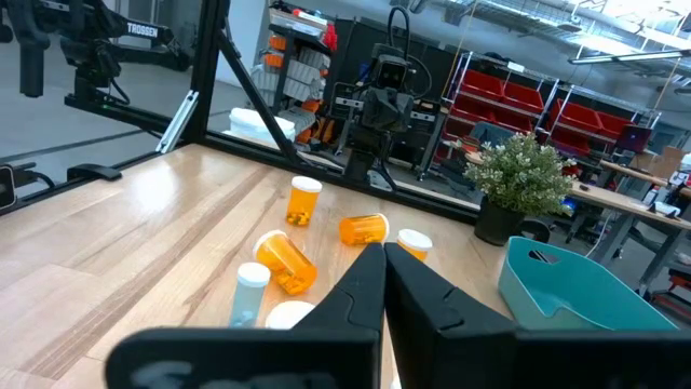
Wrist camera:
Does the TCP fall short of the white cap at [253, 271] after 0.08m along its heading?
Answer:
yep
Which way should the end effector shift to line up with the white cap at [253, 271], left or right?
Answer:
Left, as far as I can tell.
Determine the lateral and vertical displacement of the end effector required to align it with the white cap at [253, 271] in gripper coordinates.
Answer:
Move the gripper 0.089m left and 0.105m down.
